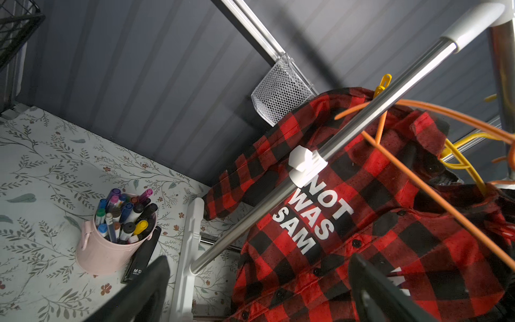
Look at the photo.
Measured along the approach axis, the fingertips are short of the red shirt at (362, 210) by 7.1 in.
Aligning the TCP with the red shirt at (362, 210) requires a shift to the right.
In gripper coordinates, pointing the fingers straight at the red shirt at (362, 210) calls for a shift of 7.1 in to the right and 4.9 in down.
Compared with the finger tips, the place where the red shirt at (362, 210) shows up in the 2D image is higher.
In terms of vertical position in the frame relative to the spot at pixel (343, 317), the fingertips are further up.
